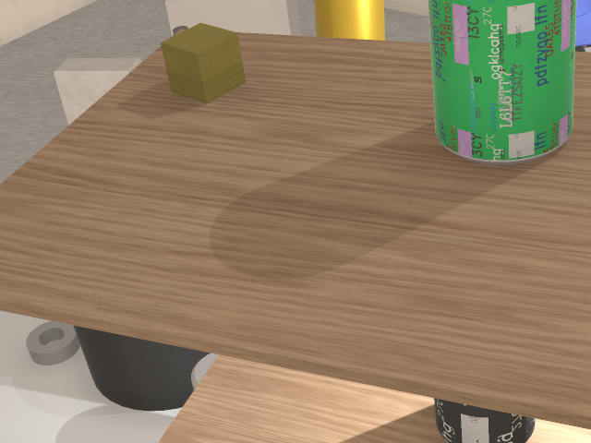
what depth is pixel (384, 317) at
39.0 centimeters.
When you look at this picture and think about how far things are from the camera, which would you say is nearer, pixel (399, 10) or the block at (203, 63)?
The block at (203, 63).
Give me the range from the camera to pixel (85, 281).
43.5 centimeters.
If I'm looking through this camera, how far away is pixel (137, 352)?
105.2 centimeters.
Could you tell me how far apart pixel (324, 379) and the block at (203, 63) really are?
28.2 centimeters.
Give me the range from the camera to pixel (548, 387).
34.7 centimeters.
